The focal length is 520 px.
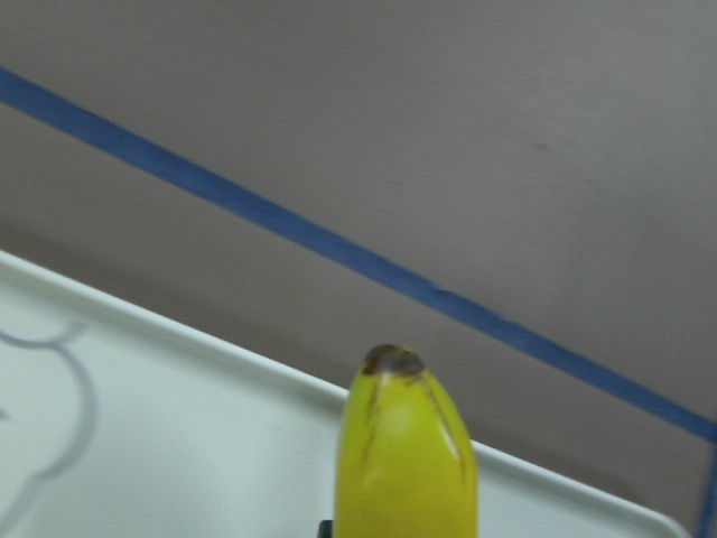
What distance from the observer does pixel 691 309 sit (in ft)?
0.824

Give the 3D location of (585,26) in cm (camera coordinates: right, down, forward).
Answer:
(10.4, -11.3, 23.8)

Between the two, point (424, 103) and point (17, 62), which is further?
point (424, 103)

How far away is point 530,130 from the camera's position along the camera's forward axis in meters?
0.224

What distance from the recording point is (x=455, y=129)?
0.212 meters

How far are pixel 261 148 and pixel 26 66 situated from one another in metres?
0.075

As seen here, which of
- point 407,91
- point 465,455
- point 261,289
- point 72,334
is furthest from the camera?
point 407,91

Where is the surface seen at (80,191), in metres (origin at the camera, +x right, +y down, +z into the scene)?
(-0.088, -0.025, 0.164)

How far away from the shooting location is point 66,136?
0.537 feet

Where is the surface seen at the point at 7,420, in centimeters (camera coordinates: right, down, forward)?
(-10.3, 4.4, 15.2)

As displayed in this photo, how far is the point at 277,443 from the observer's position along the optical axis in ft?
0.585

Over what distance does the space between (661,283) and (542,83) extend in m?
0.109

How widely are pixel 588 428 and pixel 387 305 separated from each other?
109 millimetres

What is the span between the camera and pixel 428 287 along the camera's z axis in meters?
0.204

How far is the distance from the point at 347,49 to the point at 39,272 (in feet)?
0.430

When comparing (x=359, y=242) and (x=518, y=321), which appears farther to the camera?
(x=518, y=321)

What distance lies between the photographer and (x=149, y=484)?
16.4 cm

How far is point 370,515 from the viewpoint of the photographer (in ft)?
0.388

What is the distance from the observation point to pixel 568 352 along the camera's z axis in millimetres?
225

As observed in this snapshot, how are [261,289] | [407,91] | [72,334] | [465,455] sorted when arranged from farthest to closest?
[407,91] > [261,289] > [72,334] > [465,455]

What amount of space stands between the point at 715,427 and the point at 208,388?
240 mm

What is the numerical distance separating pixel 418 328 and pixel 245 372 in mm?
67

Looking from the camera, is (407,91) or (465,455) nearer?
(465,455)
